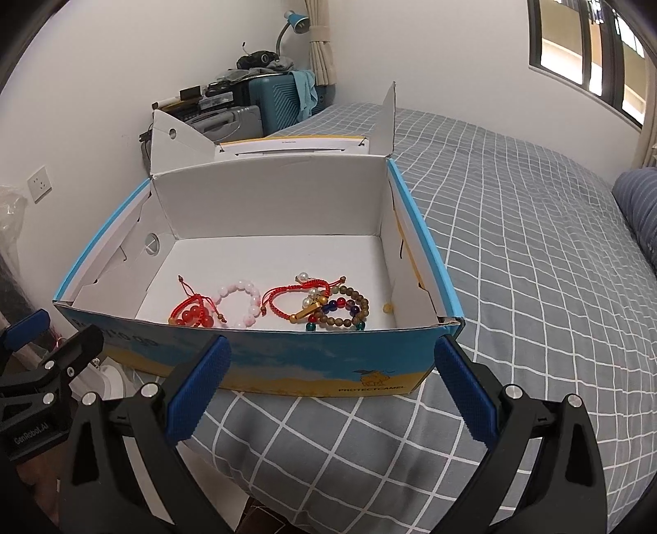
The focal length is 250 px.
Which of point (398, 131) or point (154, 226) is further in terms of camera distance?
point (398, 131)

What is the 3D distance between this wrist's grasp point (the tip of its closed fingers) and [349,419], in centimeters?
10.6

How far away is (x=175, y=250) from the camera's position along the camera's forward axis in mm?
341

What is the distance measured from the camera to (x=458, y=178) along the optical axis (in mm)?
573

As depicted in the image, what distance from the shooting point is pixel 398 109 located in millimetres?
1011

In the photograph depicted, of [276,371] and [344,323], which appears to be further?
[344,323]

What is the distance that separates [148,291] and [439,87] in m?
1.292

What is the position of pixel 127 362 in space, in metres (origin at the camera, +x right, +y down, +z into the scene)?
(-0.226, 0.103, 0.191)

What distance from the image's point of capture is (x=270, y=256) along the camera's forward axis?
12.91 inches

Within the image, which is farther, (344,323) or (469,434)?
(344,323)

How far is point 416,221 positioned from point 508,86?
1.163 meters

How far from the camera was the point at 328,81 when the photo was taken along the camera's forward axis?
100.9 centimetres

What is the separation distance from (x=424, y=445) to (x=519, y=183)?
76.0cm

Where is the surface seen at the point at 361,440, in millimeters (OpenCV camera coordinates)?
(22, 141, 170)

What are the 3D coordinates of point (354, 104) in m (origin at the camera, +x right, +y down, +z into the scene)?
(0.099, -0.828, 1.089)

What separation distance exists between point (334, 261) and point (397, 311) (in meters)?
0.109

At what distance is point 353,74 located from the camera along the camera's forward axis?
3.365ft

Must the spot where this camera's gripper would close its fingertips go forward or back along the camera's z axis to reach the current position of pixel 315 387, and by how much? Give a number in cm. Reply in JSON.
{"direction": "forward", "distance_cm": 5.1}

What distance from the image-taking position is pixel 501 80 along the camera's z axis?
705 millimetres

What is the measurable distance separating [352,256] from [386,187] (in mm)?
99

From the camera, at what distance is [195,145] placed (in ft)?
1.304

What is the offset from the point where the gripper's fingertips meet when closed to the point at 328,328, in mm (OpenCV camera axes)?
(-8, 25, 122)

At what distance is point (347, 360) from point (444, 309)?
0.209 feet

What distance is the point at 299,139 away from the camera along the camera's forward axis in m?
0.489

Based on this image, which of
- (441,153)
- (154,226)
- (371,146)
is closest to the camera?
(154,226)

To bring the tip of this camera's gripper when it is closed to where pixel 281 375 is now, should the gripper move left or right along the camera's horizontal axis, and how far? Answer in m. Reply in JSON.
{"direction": "left", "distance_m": 0.039}

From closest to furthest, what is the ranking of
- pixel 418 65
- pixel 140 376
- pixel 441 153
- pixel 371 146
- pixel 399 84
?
1. pixel 140 376
2. pixel 371 146
3. pixel 441 153
4. pixel 418 65
5. pixel 399 84
